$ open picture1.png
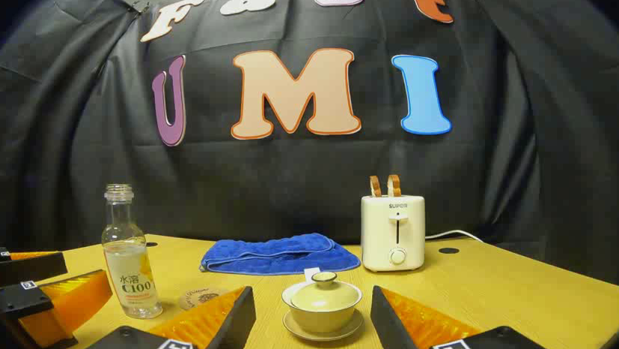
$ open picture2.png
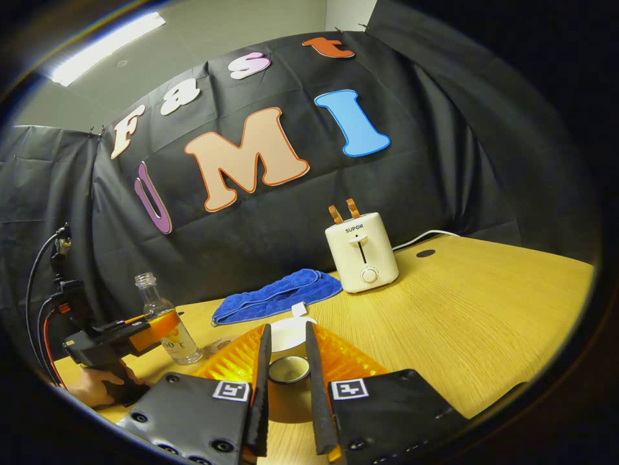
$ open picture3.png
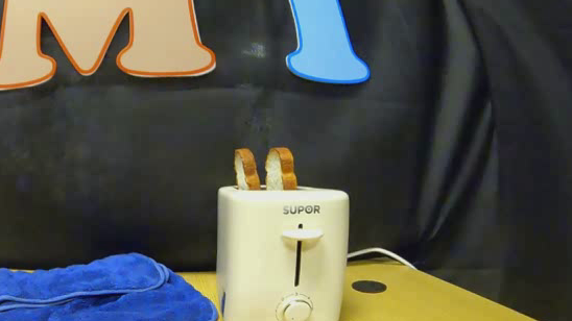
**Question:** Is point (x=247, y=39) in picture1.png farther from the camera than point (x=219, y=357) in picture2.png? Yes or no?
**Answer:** yes

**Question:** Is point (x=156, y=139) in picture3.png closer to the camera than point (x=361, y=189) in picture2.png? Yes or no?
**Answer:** yes

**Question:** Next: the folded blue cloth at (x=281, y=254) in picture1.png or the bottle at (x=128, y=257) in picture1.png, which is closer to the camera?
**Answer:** the bottle

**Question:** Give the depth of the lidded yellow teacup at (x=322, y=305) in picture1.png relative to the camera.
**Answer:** roughly 208 mm

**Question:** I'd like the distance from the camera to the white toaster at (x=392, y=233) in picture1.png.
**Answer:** roughly 421 mm

